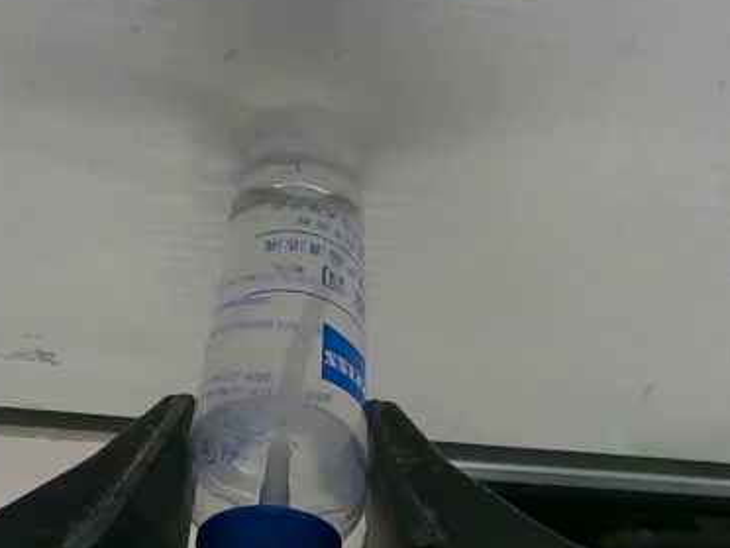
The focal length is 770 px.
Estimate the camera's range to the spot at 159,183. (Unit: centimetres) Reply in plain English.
The estimated depth of the spot at 159,183 from the camera is 19.6 centimetres.

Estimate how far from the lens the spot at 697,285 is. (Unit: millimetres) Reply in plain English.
The z-distance from the camera to the spot at 697,285 is 223 millimetres.

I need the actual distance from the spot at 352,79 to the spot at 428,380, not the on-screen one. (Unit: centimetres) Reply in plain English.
The spot at 352,79 and the spot at 428,380 are 10.7 centimetres apart.

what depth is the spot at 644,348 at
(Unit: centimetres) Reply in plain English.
Relative to the camera, the spot at 644,348 sits at a depth of 24.0 centimetres.

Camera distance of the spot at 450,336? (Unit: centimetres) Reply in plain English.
From the lens, the spot at 450,336 is about 23.5 centimetres away.

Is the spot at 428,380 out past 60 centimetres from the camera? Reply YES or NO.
NO

